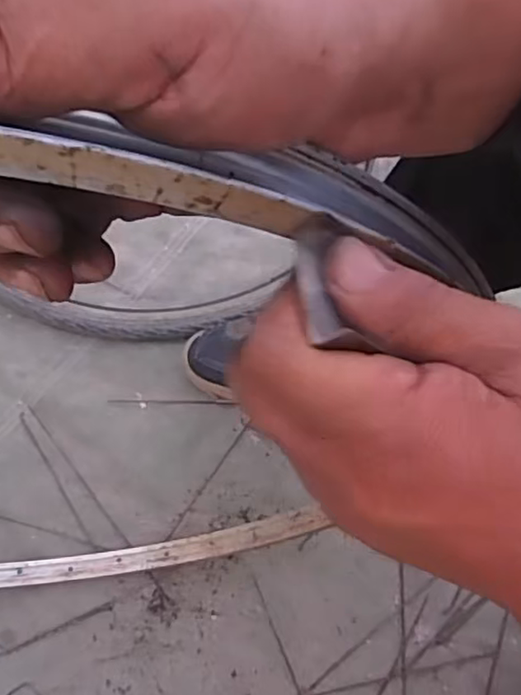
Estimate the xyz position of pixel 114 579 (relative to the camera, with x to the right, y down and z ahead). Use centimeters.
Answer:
(-15.0, 24.1, 62.2)

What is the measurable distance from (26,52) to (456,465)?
12.1 cm

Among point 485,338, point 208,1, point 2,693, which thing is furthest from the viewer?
point 2,693

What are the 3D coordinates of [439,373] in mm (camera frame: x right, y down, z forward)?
(43, 7, 155)

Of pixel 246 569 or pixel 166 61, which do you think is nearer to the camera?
pixel 166 61

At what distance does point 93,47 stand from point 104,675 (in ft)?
1.974

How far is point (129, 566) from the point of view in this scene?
0.614m

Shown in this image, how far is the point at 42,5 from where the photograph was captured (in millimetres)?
120

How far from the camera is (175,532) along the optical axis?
2.109 ft

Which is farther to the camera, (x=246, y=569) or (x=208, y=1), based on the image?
(x=246, y=569)

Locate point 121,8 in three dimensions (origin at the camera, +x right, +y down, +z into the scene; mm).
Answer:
(-26, -61, 122)

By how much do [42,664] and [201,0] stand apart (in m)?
0.623

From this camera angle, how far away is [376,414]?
0.147 meters

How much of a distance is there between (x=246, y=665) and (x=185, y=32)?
1.953 feet

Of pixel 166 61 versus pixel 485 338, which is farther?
pixel 485 338

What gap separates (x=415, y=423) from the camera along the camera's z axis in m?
0.146

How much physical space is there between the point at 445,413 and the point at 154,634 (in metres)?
0.549

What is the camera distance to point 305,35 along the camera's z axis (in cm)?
13.9

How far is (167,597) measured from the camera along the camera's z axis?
61.6 cm

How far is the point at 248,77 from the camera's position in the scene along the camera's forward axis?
0.135m

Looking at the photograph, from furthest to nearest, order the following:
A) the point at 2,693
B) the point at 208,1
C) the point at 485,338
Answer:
the point at 2,693 > the point at 485,338 > the point at 208,1

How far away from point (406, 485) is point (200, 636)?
531mm

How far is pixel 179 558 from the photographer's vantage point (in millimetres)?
612
